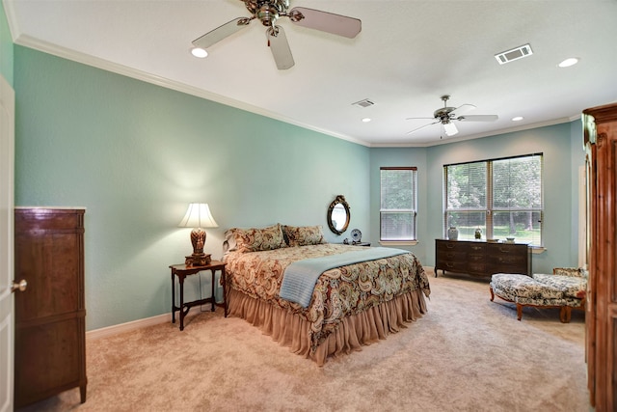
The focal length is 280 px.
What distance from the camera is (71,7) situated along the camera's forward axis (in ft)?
7.02

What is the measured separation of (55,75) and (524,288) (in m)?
5.50

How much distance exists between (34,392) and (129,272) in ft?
4.64

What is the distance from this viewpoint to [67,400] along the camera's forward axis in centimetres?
189

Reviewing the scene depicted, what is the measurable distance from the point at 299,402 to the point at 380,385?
62 cm

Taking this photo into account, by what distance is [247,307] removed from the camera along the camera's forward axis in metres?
3.31

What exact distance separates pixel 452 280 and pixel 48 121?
6.24 m

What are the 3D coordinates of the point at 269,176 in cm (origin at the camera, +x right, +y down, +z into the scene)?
(-61, -47, 440)

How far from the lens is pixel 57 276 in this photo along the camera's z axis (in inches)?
70.9

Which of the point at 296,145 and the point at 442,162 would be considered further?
the point at 442,162

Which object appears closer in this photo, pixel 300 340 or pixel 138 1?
pixel 138 1

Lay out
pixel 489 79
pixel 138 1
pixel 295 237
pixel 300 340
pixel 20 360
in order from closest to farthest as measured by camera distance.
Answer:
1. pixel 20 360
2. pixel 138 1
3. pixel 300 340
4. pixel 489 79
5. pixel 295 237

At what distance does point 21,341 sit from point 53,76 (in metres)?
2.34

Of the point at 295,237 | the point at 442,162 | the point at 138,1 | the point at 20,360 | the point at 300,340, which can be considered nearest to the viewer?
the point at 20,360

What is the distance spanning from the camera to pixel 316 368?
2.28 metres

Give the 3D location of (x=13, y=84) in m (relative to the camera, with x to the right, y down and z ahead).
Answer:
(-2.56, -1.05, 2.43)

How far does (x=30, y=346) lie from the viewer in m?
1.71

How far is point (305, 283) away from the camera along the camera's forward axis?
2.55 m

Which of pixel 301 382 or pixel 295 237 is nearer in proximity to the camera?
pixel 301 382

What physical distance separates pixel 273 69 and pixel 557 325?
14.0 feet

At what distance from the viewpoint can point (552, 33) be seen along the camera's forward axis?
2363 millimetres

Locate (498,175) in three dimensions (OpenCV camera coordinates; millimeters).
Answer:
(3632, -588, 5340)

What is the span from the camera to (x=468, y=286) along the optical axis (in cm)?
490
